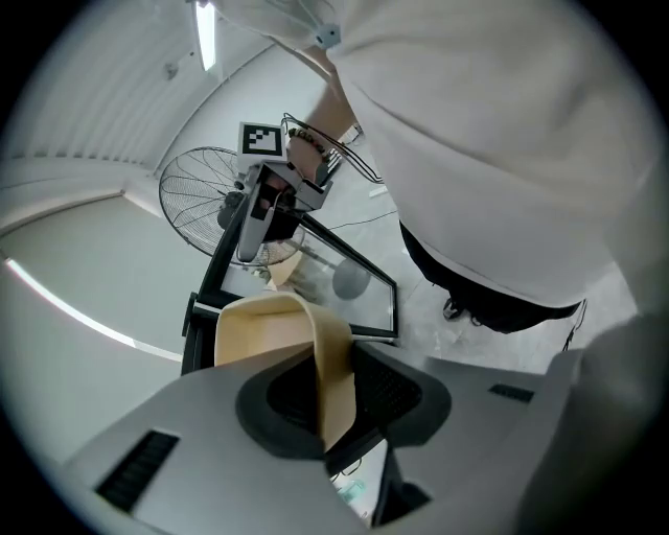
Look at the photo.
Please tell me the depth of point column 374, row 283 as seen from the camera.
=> 91.3 centimetres
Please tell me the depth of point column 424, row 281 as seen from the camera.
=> 100.9 centimetres
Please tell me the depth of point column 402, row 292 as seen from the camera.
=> 107.3 centimetres
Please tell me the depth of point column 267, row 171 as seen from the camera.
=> 18.3 centimetres
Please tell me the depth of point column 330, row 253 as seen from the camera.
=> 67.3 centimetres
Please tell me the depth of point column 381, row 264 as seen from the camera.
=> 127.6 centimetres
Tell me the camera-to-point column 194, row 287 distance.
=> 101.8 centimetres
